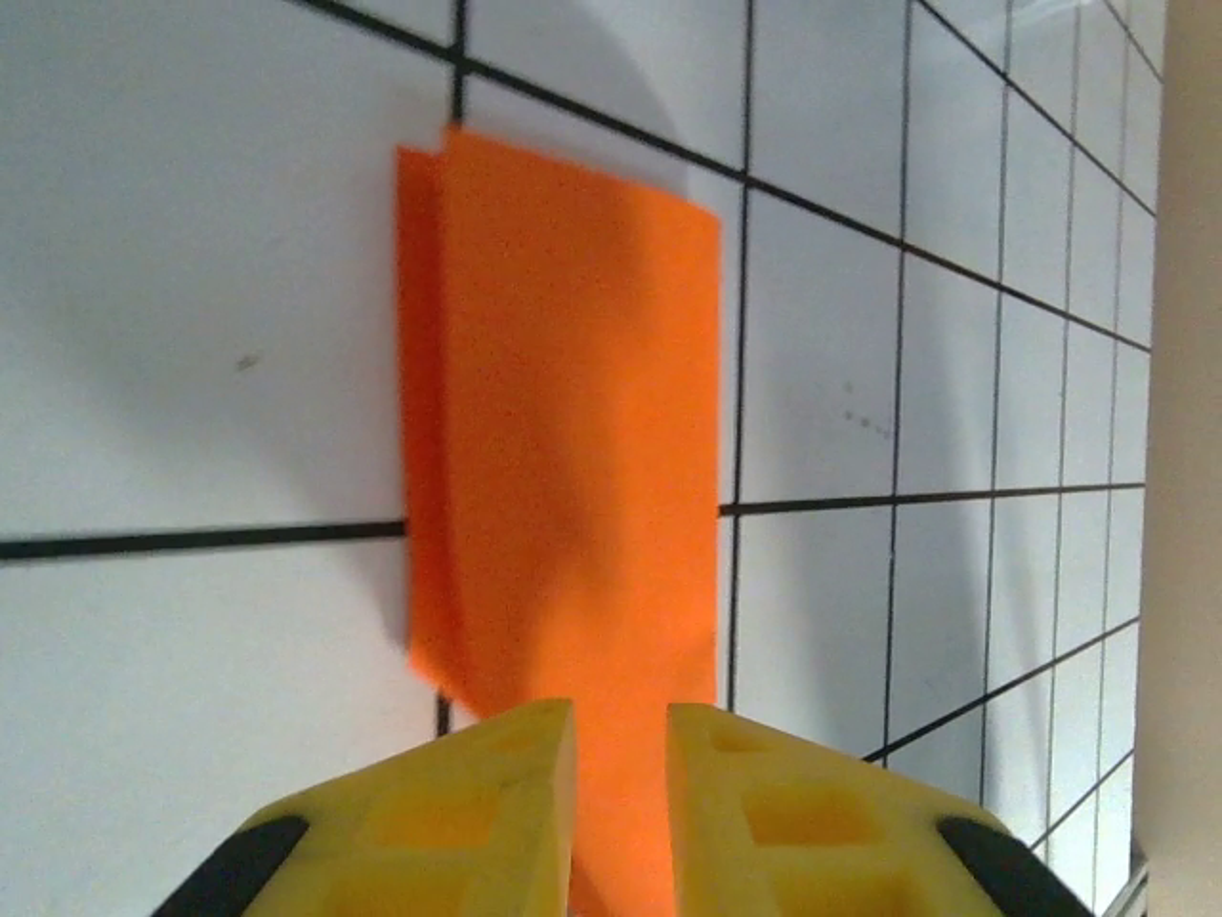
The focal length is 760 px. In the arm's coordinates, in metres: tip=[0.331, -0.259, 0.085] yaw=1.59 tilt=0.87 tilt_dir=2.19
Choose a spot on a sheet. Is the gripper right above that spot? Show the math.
Sheet: at (573, 440)
Spot straight below the gripper: (347, 631)
Offset right in the image ≈ 0.057 m
Offset up in the image ≈ 0.038 m
Image right, in the arm's axes = (cos(yaw), sin(yaw)) = (cos(1.59), sin(1.59)) = (-0.019, 1.000)
Image up, in the arm's axes = (-sin(yaw), cos(yaw)) = (-1.000, -0.019)
Move = offset right * image right + offset up * image up = 0.057 * (-0.019, 1.000) + 0.038 * (-1.000, -0.019) = (-0.039, 0.056) m
New position = tip + move = (0.331, -0.259) + (-0.039, 0.056) = (0.292, -0.203) m
Length of the move = sqrt((-0.039)^2 + 0.056^2) = 0.068 m
Lined up (within 0.02 m)? 0.068 >= 0.02, so no
